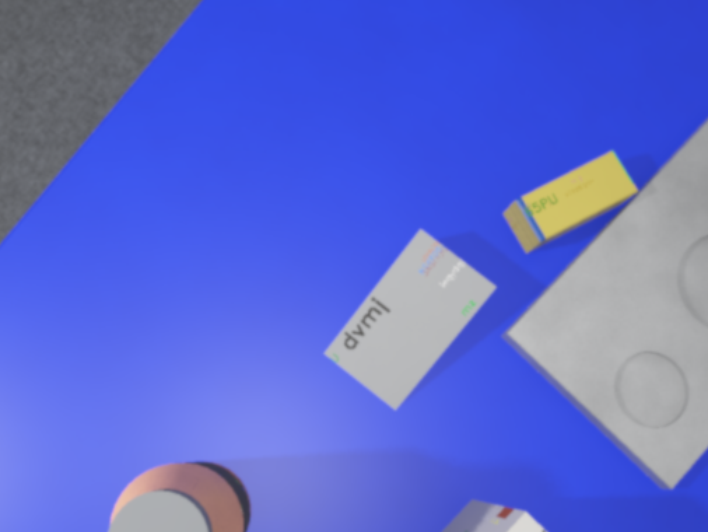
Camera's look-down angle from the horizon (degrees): 74°
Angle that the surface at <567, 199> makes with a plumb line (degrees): 90°
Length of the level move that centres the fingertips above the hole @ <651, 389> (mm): 184mm
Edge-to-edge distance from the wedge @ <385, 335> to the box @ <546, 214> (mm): 33mm
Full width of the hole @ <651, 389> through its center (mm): 36mm
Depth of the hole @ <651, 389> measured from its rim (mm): 4mm
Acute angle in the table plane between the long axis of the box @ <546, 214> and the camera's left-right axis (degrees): 29°
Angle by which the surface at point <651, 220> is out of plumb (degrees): 90°
